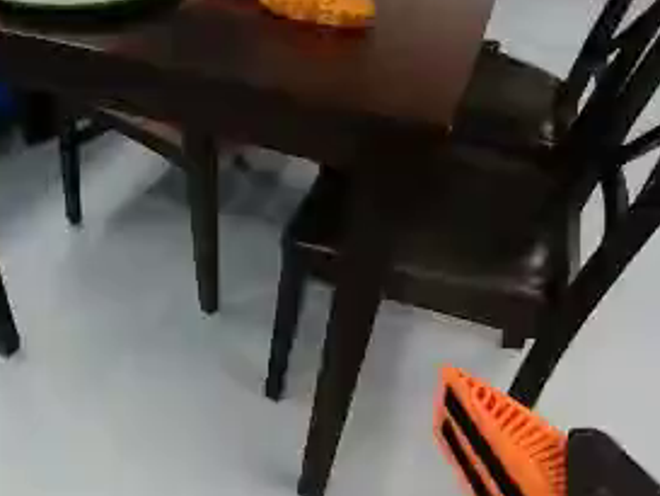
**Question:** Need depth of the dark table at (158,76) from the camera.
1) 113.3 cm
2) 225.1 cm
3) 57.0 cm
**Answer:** 3

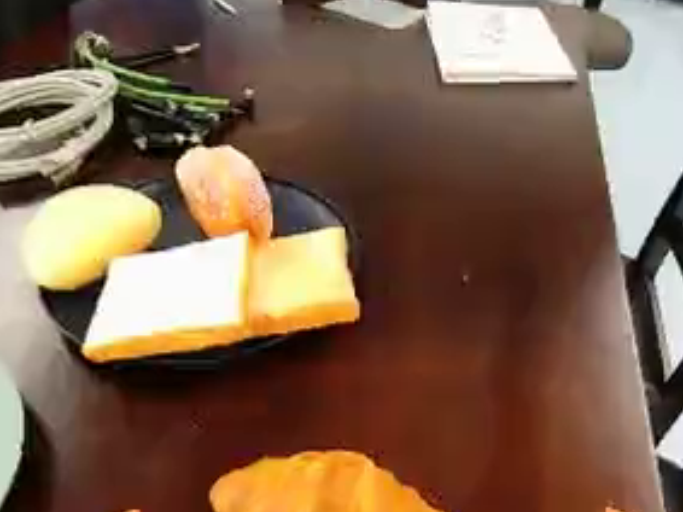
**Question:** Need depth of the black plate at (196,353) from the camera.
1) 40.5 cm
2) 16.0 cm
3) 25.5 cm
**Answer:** 1

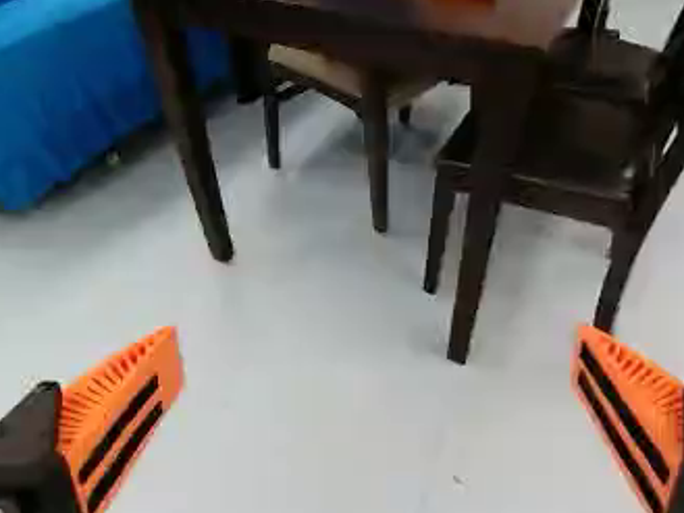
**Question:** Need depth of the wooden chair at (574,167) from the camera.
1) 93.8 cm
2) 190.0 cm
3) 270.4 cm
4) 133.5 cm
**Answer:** 1

